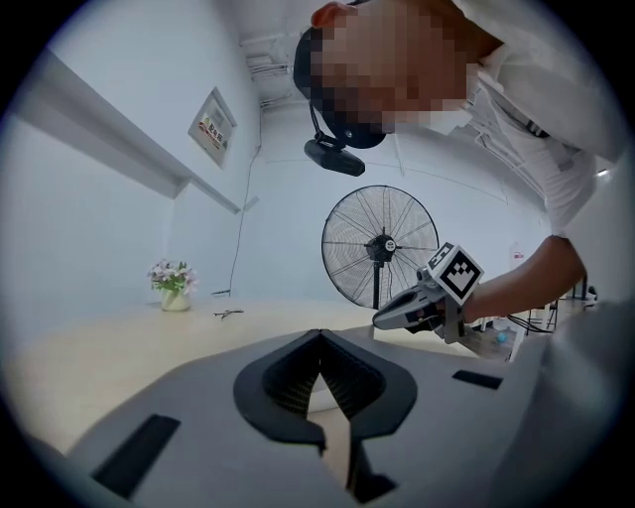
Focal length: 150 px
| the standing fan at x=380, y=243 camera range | 0.89 m |
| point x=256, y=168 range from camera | 1.55 m |
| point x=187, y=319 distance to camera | 0.36 m |
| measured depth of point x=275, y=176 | 1.56 m |
